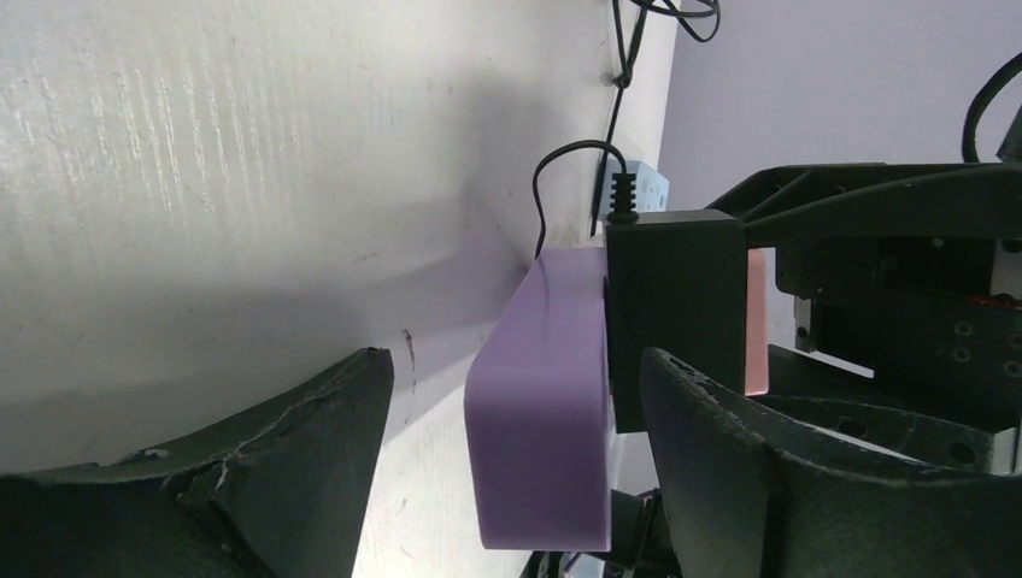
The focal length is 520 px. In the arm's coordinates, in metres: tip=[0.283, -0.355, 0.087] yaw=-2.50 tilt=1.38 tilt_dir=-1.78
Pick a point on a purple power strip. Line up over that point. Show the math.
Purple power strip: pixel (538, 397)
Where the gripper would land: (515, 351)
Offset right in the image: about -0.030 m (measured parallel to the ground, though from here the point appears right of the landing spot)
Offset up in the image: about -0.001 m
Image right, in the arm's axes = (cos(yaw), sin(yaw)) = (cos(-2.50), sin(-2.50)) = (-0.801, -0.598)
Image up, in the arm's axes = (-sin(yaw), cos(yaw)) = (0.598, -0.801)
Move = offset right * image right + offset up * image up = -0.030 * (-0.801, -0.598) + (-0.001) * (0.598, -0.801) = (0.023, 0.019) m
New position = tip + move = (0.283, -0.355) + (0.023, 0.019) = (0.306, -0.336) m
Distance to move = sqrt(0.023^2 + 0.019^2) = 0.030 m
Lined up before the move (within 0.02 m)? 0.030 >= 0.02, so no
